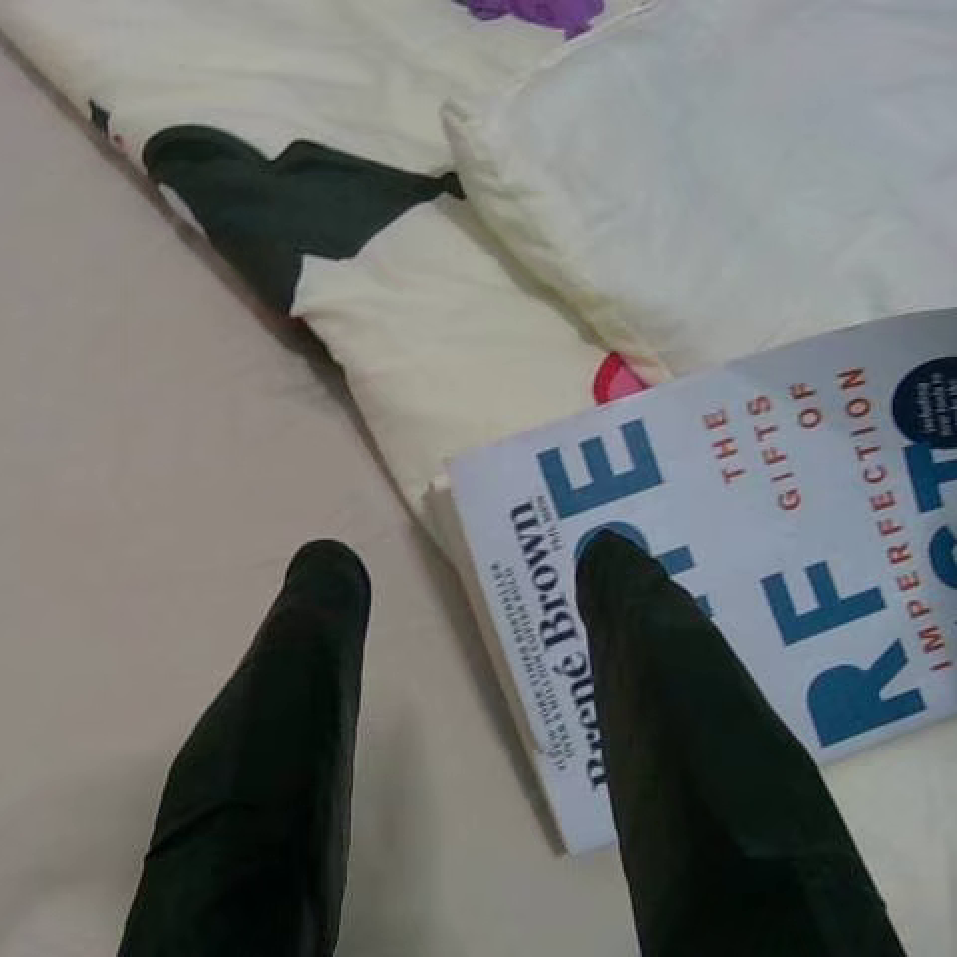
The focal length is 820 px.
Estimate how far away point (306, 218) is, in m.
0.357
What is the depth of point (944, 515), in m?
0.275
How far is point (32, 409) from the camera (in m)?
0.355
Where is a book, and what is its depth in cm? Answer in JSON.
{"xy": [834, 487], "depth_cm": 27.6}
